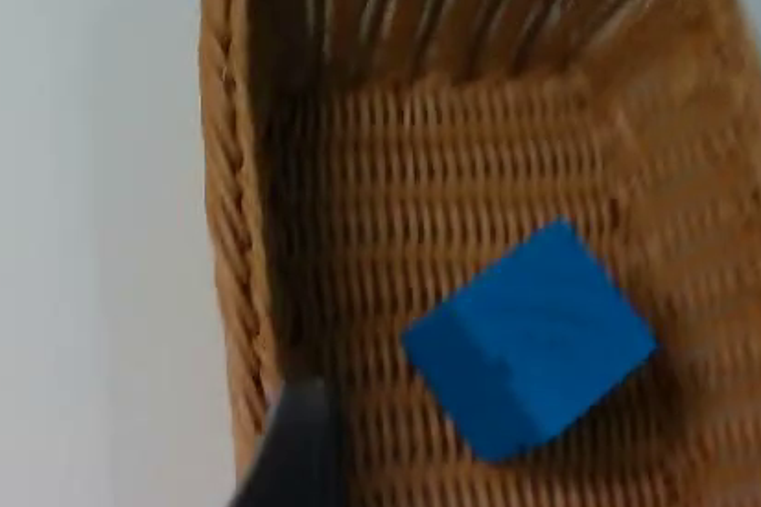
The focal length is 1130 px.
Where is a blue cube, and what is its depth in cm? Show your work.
Location: (526, 336)
Opposite edges: (443, 410), (613, 283)
Size in pixels = sqrt((613 - 443)^2 + (410 - 283)^2) = 212 px
Actual size: about 7.1 cm
Depth = focal length * actual size / size in pixels = 1130 * 7.1 / 212 = 37.8 cm
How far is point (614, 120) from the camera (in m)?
0.441
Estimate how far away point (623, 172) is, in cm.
43.5
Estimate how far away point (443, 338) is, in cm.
36.1
